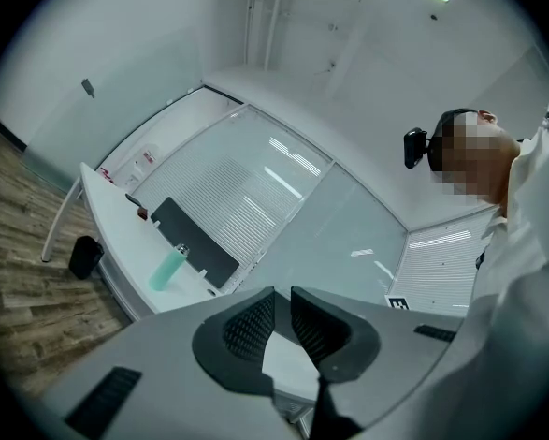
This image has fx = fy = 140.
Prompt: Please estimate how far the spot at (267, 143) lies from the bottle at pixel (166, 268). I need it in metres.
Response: Estimated: 1.35 m.

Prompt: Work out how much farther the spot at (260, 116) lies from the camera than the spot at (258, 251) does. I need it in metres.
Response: Looks like 0.40 m.

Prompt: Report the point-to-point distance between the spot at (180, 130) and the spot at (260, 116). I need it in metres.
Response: Roughly 1.17 m.

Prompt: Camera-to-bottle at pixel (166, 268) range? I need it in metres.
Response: Roughly 0.47 m.

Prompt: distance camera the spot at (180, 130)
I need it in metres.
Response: 1.59 m from the camera.

